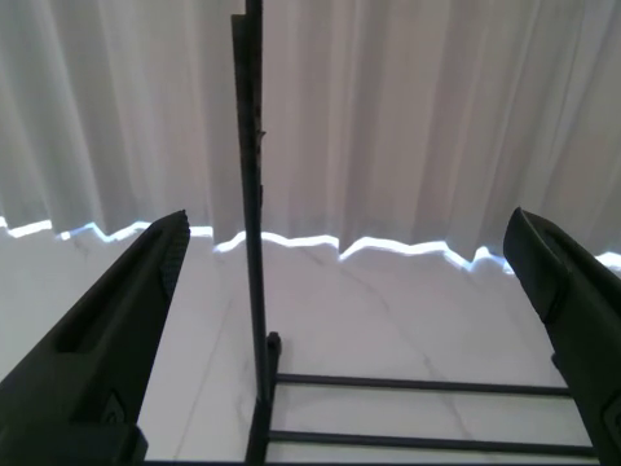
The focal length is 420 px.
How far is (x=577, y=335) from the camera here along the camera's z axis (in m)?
0.157

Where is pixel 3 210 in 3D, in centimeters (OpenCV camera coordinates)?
(-102.8, -7.5, 140.0)

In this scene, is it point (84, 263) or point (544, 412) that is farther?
point (84, 263)

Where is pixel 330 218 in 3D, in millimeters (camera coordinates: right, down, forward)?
(69, -48, 1393)

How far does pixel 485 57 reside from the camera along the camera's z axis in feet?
3.674

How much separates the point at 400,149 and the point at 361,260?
14.61 inches

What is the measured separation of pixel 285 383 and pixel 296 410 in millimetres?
73

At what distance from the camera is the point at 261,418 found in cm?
83.8

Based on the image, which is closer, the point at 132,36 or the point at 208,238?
the point at 132,36

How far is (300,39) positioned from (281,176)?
41.0 centimetres

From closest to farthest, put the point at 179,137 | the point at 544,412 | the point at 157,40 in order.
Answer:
1. the point at 544,412
2. the point at 157,40
3. the point at 179,137

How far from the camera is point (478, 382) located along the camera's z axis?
3.162ft

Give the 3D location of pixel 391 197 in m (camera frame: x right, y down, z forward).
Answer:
(0.266, -0.115, 1.368)

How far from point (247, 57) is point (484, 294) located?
3.451 ft

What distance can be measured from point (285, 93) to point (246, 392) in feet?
2.650

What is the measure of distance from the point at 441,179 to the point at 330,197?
1.165 feet

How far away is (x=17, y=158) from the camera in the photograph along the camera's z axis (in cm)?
132.8

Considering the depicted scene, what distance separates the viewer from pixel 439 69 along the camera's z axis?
1.141 m

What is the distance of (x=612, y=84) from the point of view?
1.123 meters

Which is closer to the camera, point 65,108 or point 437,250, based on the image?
point 65,108

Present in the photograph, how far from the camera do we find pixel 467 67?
1.143 meters

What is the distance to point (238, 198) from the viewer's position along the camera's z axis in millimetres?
1374

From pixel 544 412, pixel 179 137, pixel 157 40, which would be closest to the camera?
pixel 544 412
